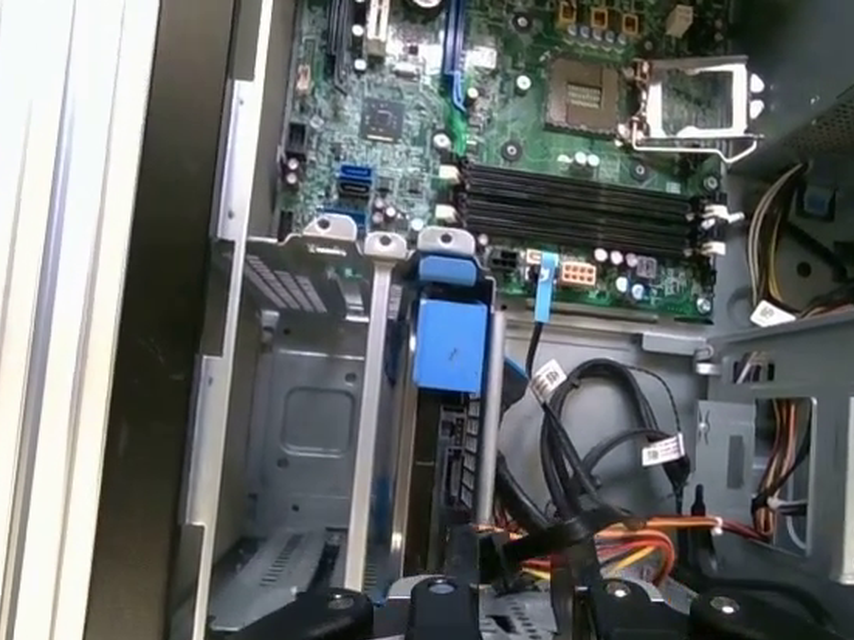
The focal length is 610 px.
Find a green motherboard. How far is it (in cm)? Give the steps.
Position in the image: (430, 101)
Opposite edges: (288, 129), (716, 160)
Apparent span = √((716 − 288)² + (160 − 129)²) = 429 px
Physical span ≈ 24.1 cm
Depth = focal length × physical span ÷ apparent span = 610 × 24.1 ÷ 429 = 34.3 cm
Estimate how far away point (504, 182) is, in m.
0.33
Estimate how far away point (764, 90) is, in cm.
33.6
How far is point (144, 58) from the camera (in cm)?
32.9
